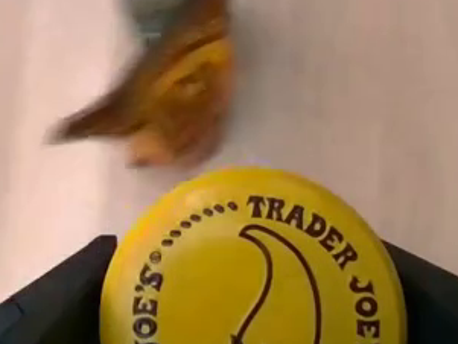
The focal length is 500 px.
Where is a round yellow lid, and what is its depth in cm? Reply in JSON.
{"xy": [254, 306], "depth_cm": 7.1}
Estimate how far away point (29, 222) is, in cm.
25.0
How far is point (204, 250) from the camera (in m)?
0.074
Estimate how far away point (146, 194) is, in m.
0.249
